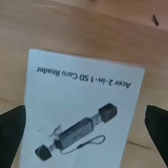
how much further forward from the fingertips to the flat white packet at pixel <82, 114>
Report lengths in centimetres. 2.3
